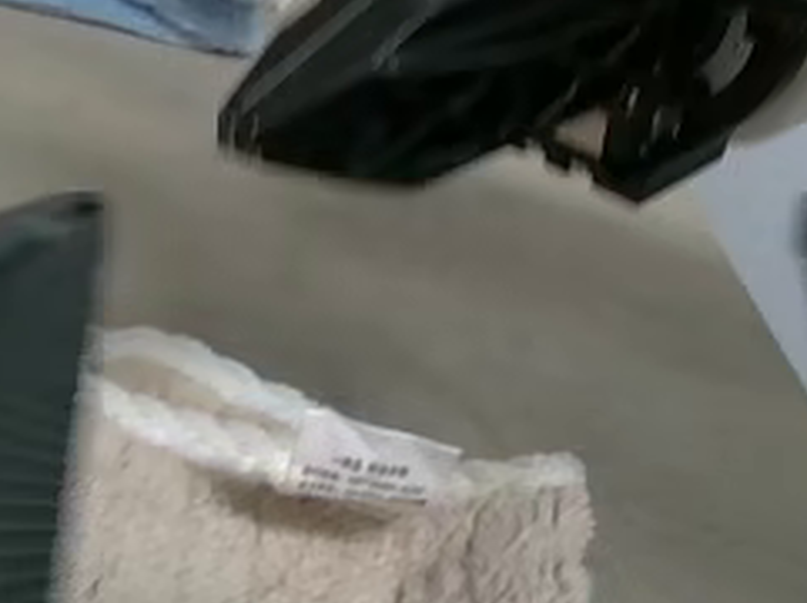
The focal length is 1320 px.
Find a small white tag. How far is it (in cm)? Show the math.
Position in the image: (343, 460)
Endpoints: (295, 448), (437, 487)
Size in the image = √((437 − 295)² + (487 − 448)²) = 147 px
Physical size ≈ 2.8 cm
Distance = focal length × physical size / size in the image = 1320 × 2.8 / 147 = 25.1 cm
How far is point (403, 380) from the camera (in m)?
0.307
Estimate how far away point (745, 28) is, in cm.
21.5
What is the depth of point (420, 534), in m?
0.232
